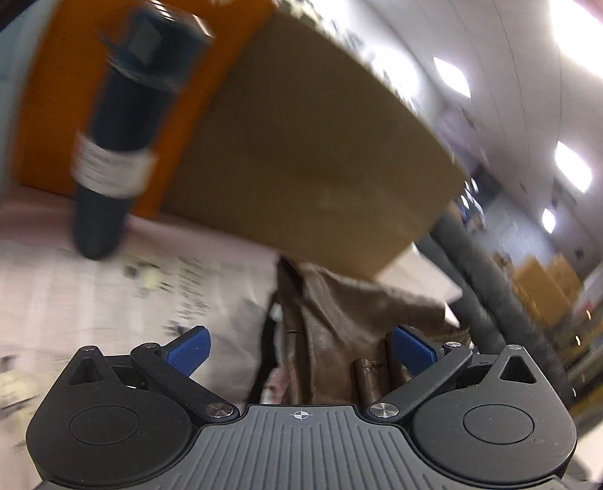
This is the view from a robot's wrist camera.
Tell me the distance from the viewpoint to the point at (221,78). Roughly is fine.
I'd say 21cm.
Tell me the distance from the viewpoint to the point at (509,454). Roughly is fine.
I'd say 4cm.
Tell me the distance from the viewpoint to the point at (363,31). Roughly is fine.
I'd say 293cm.
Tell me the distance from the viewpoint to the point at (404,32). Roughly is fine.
I'd say 290cm.
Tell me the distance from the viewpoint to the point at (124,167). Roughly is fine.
I'd say 17cm.
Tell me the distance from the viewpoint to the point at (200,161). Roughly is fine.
I'd say 27cm.
